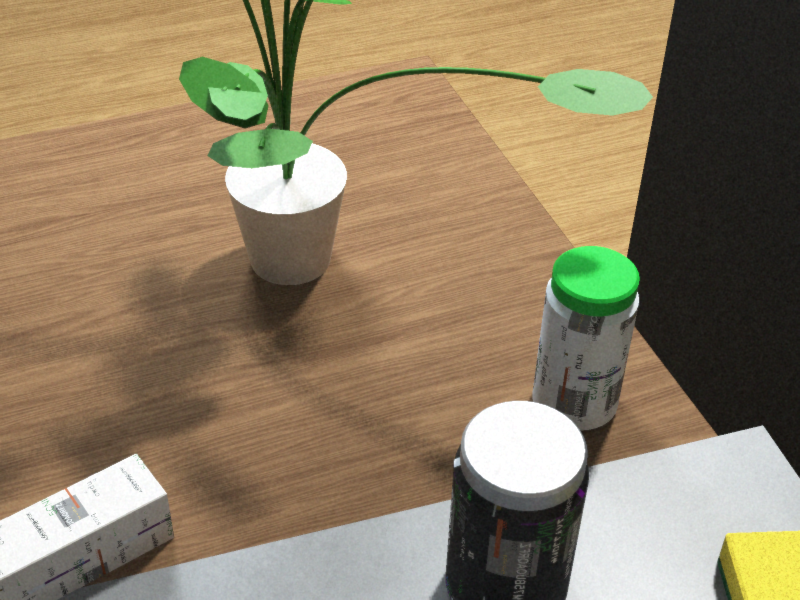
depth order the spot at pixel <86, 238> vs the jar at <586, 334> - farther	spot at pixel <86, 238>
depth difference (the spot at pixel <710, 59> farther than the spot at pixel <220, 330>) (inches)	13.4
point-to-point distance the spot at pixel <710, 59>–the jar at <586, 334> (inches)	22.8
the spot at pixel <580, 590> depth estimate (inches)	30.3
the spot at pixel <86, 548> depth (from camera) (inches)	29.4
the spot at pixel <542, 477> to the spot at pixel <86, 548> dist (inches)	11.0
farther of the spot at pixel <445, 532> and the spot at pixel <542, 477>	spot at pixel <445, 532>
